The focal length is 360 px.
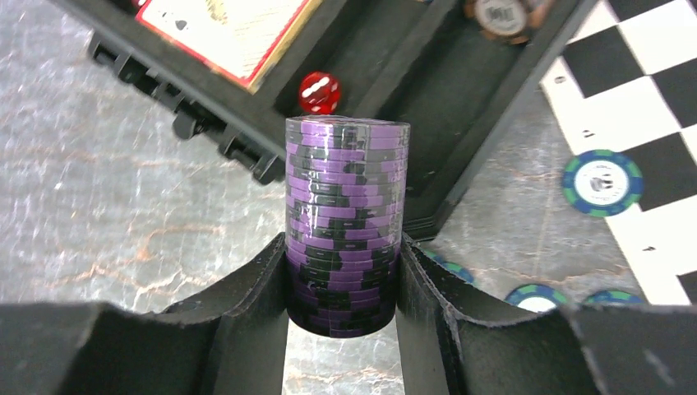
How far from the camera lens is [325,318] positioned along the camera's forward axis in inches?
4.35

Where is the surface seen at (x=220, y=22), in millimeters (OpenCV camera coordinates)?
(-70, -97, 195)

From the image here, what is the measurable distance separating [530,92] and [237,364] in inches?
6.68

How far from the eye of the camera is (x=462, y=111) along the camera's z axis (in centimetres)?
19.4

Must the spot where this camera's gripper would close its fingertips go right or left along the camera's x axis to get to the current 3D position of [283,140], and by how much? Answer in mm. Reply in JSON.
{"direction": "left", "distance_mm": 31}

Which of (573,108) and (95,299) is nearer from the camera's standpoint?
(573,108)

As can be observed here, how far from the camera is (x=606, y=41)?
0.217m

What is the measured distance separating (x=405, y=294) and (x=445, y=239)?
118 millimetres

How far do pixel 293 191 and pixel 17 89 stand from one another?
1.204 feet

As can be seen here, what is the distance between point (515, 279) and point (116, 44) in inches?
11.17

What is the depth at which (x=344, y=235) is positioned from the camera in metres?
0.104

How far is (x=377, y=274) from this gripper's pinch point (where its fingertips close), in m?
0.042

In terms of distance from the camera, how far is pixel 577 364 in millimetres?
36

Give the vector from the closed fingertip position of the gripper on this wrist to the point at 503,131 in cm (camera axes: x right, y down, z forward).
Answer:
(7.6, -4.9, 1.8)

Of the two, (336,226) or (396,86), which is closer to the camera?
(336,226)

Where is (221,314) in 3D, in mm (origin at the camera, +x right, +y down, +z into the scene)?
(-23, 21, 65)

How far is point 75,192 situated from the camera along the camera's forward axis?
0.960ft

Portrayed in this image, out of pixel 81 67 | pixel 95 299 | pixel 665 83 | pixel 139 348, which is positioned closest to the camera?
pixel 139 348

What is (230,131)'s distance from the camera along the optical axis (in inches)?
7.66

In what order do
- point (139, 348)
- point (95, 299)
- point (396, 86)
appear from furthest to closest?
point (95, 299)
point (396, 86)
point (139, 348)

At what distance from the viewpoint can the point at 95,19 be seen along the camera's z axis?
0.735 feet

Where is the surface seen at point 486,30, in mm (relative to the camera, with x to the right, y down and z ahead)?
(77, -93, 195)

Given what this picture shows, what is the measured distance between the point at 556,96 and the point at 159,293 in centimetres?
30.4

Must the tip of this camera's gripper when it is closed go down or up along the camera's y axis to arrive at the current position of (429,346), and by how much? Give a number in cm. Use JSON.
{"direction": "down", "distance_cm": 1.8}

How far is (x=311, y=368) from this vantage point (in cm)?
23.2

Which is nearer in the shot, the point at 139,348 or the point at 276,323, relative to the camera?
the point at 139,348
